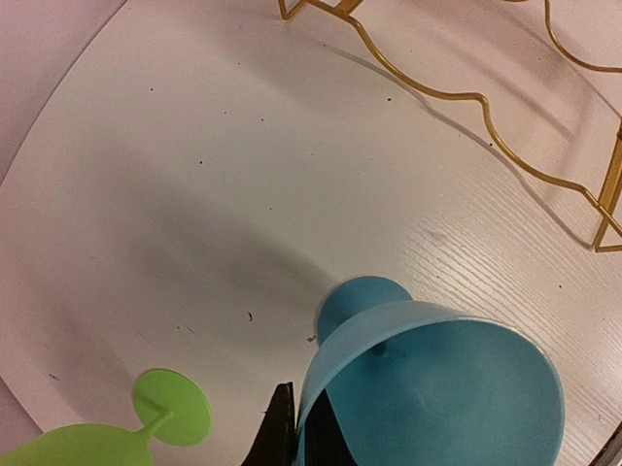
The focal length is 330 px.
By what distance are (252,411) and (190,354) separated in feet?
0.214

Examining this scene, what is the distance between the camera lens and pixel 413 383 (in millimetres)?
139

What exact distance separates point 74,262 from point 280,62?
250 millimetres

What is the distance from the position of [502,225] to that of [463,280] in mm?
53

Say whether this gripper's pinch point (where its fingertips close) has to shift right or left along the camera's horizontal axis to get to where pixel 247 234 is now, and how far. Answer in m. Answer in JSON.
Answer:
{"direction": "left", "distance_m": 0.039}

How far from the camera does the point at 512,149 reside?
0.224m

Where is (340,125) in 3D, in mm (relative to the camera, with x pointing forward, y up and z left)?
(236, 76, -28)

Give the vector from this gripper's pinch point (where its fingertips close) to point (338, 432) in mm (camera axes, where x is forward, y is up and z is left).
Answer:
(-27, 5, -9)

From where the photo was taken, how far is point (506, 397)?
0.102 m

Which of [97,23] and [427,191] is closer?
[427,191]

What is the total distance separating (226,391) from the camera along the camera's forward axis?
0.233 meters

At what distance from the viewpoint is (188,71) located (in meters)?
0.250

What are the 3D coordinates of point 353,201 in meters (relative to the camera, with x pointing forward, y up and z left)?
(0.232, 0.019, -0.036)

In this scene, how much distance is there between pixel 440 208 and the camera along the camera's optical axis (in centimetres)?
22.7

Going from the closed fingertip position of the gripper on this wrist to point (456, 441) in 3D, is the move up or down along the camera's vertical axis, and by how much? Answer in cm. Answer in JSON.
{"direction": "down", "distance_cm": 3.6}

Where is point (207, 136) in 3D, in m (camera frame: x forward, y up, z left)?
(0.245, 0.071, 0.074)

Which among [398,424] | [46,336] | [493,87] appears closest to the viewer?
[398,424]

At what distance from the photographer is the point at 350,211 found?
23.2 cm

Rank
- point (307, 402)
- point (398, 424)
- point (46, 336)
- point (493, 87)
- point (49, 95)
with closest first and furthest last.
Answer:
point (307, 402) → point (398, 424) → point (493, 87) → point (46, 336) → point (49, 95)

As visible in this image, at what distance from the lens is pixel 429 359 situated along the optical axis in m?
0.139

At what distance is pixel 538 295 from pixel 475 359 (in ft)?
0.491

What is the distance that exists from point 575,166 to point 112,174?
0.403m

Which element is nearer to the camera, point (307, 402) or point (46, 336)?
point (307, 402)

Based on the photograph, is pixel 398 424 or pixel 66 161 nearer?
pixel 398 424

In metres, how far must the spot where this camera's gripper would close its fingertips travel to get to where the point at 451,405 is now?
0.075

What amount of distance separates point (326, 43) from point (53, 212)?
29.1cm

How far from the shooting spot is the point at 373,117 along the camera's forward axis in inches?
9.23
